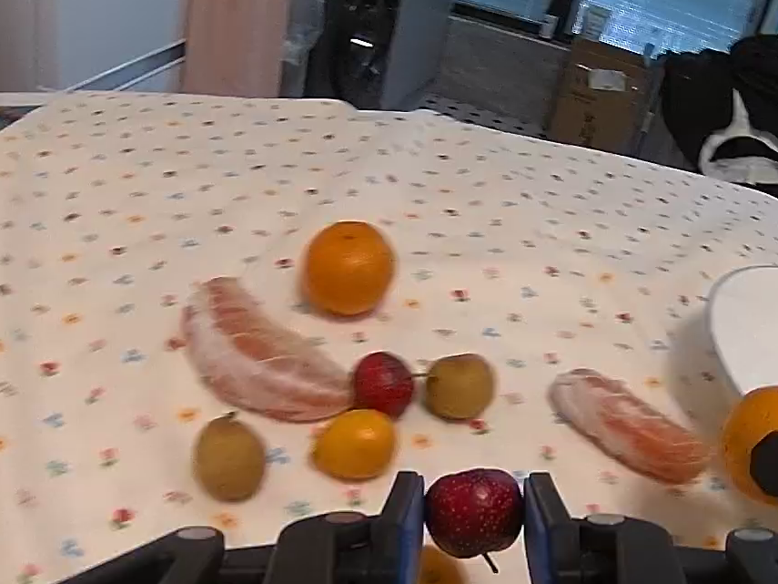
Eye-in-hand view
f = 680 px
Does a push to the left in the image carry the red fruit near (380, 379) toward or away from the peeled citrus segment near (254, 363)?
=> Toward.
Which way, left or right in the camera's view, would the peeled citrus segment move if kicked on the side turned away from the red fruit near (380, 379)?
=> Right.
